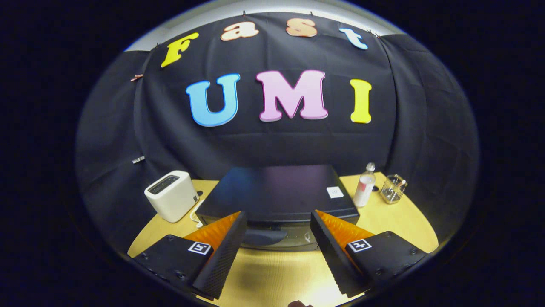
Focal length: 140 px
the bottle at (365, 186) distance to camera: 375mm
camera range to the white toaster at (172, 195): 390mm
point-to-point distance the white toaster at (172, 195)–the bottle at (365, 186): 666mm
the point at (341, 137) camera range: 756mm
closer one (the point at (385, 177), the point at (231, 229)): the point at (231, 229)
